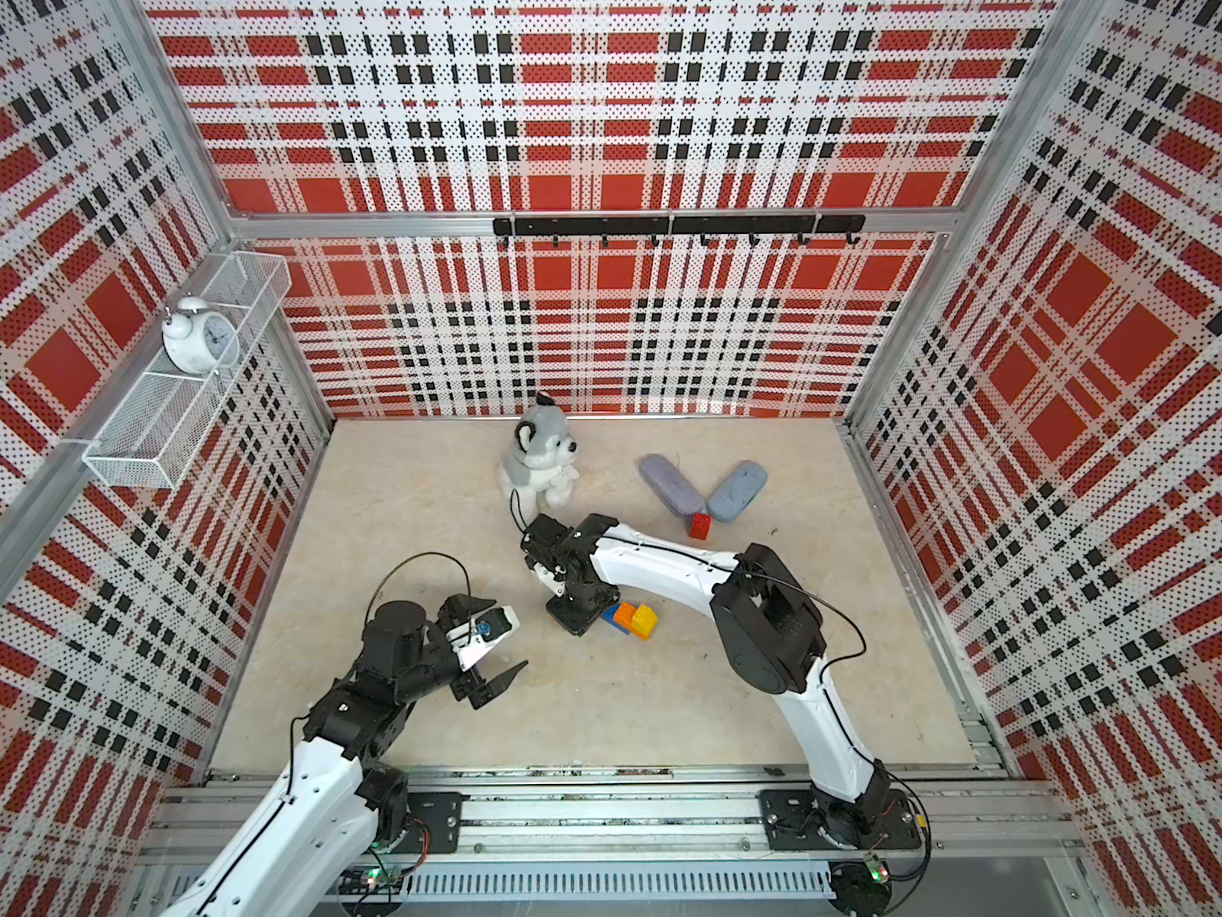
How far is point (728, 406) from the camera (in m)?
1.279
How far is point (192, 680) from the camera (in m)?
0.833
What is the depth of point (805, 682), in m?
0.565
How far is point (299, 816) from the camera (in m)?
0.496
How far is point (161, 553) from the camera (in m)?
0.776
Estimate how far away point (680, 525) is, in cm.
104.9
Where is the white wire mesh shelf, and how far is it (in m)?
(146, 440), 0.694 m
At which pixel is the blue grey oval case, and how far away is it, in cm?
(746, 479), 109.0 cm
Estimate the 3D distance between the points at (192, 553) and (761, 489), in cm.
98.6
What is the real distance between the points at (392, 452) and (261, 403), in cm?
26.2
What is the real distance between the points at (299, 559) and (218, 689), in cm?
24.2
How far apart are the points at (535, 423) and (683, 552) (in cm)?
40.6
